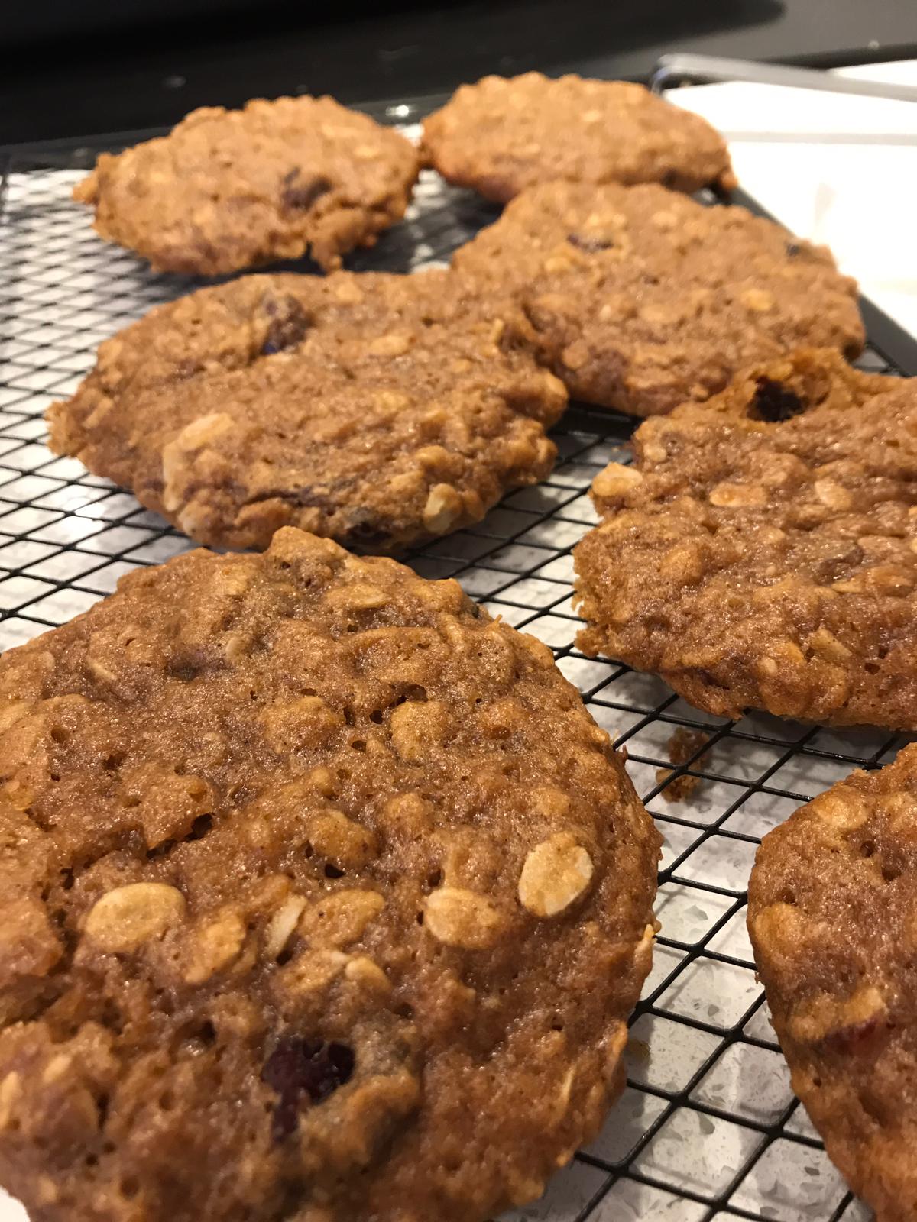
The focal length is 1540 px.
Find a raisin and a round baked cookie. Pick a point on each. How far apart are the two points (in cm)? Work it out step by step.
Raisin: at (303, 1077), depth ≈ 15.8 cm
Round baked cookie: at (317, 407), depth ≈ 23.2 cm
Offset across the image ≈ 7.9 cm
Depth offset = 23.2 - 15.8 = 7.4 cm
Distance = √(offset across the image² + depth offset²) = √(7.9² + 7.4²) = 10.8 cm
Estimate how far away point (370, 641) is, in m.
0.194
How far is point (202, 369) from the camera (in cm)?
24.6
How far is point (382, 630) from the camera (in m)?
0.196
